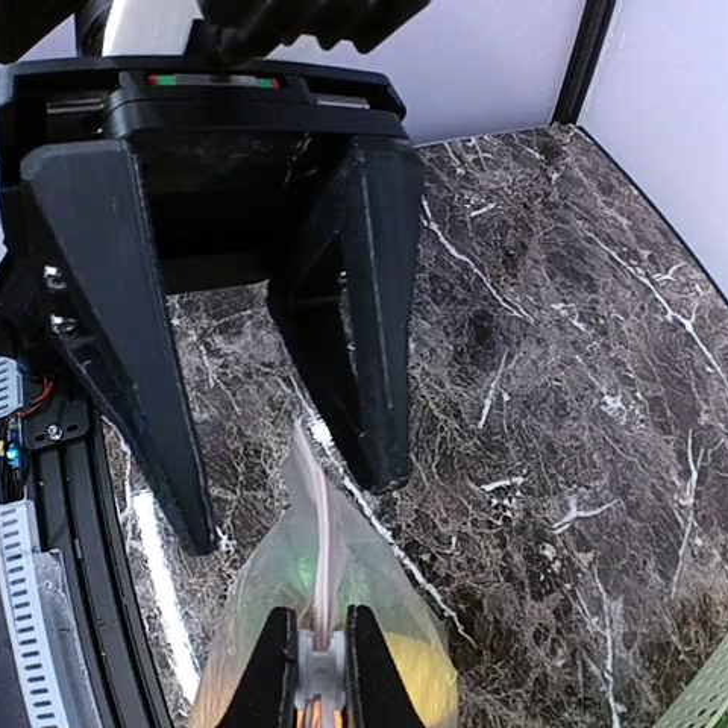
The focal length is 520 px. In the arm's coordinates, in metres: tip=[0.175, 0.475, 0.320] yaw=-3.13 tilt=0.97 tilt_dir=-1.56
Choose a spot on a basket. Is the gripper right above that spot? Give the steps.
Basket: at (716, 693)
Where the gripper would land: (321, 628)
Offset right in the picture ≈ 0.299 m
Offset up in the picture ≈ -0.092 m
Picture right, in the arm's axes = (cos(yaw), sin(yaw)) = (cos(-3.13), sin(-3.13)) = (-1.000, -0.012)
Picture up, in the arm's axes = (-sin(yaw), cos(yaw)) = (0.012, -1.000)
Move = offset right · picture right + offset up · picture up = 0.299 · (-1.000, -0.012) + (-0.092) · (0.012, -1.000) = (-0.300, 0.088) m
Target = tip + move = (0.175, 0.475) + (-0.300, 0.088) = (-0.125, 0.563) m
Distance to move = √((-0.300)² + 0.088²) = 0.313 m
Lined up (within 0.02 m)? 0.313 ≥ 0.02, so no
